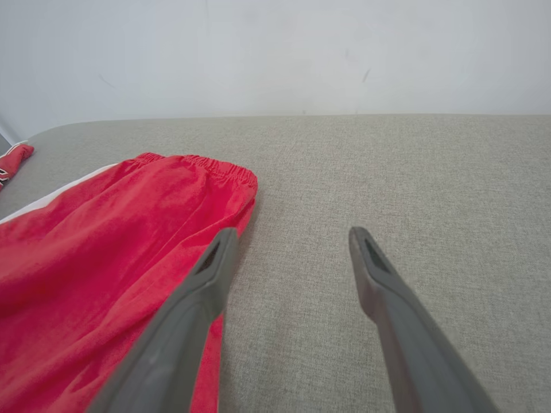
How much is the distance from the spot at pixel <58, 335> to the spot at pixel <269, 254>, in centimeters? Roughly is fine.
Straight line: 14 centimeters.
Depth check: which is nearer the camera, the spot at pixel <340, 73> or the spot at pixel <269, 254>?
The spot at pixel <269, 254> is the nearer one.
Tell which is farther away: the spot at pixel <210, 223> or the spot at pixel <232, 374>.
I think the spot at pixel <210, 223>.
